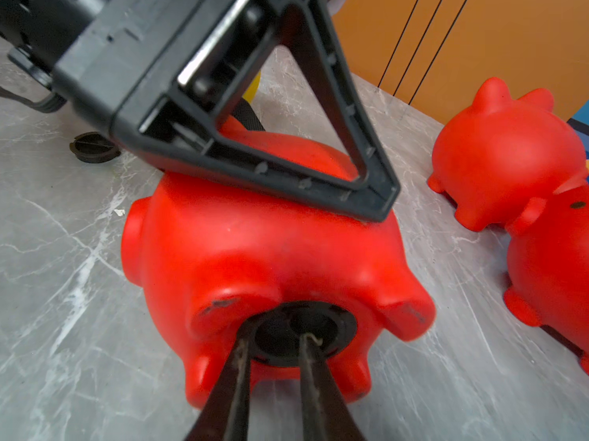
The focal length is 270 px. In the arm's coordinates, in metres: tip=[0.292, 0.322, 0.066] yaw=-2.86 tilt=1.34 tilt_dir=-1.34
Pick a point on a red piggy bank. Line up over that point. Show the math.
Red piggy bank: pixel (508, 153)
Going straight down, the gripper lands at: (277, 350)
Offset right in the picture ~ 0.193 m
Offset up in the picture ~ 0.157 m
Picture right, in the arm's axes = (cos(yaw), sin(yaw)) = (cos(-2.86), sin(-2.86)) = (-0.961, -0.278)
Picture up, in the arm's axes = (-sin(yaw), cos(yaw)) = (0.278, -0.961)
Move = offset right * picture right + offset up * picture up = 0.193 * (-0.961, -0.278) + 0.157 * (0.278, -0.961) = (-0.142, -0.205) m
Goal = tip + move = (0.292, 0.322) + (-0.142, -0.205) = (0.150, 0.117) m
Length of the move = sqrt((-0.142)**2 + (-0.205)**2) = 0.249 m
Lined up before the move (within 0.02 m)? 0.249 >= 0.02, so no
